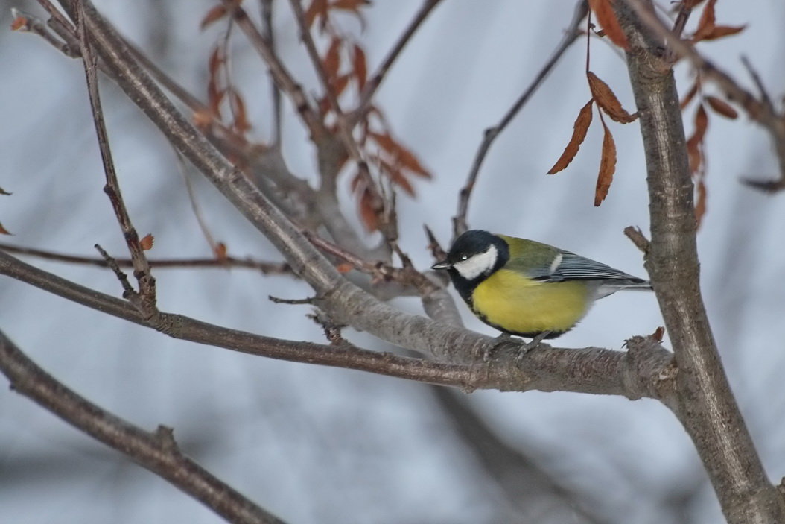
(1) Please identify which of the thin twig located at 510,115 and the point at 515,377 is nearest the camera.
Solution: the point at 515,377
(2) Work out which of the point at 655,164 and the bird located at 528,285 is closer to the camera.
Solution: the point at 655,164
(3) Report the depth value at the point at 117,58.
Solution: approx. 68.8 centimeters
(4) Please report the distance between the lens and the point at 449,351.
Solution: approx. 71.3 centimeters
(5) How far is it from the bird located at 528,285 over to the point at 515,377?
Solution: approx. 23.2 centimeters
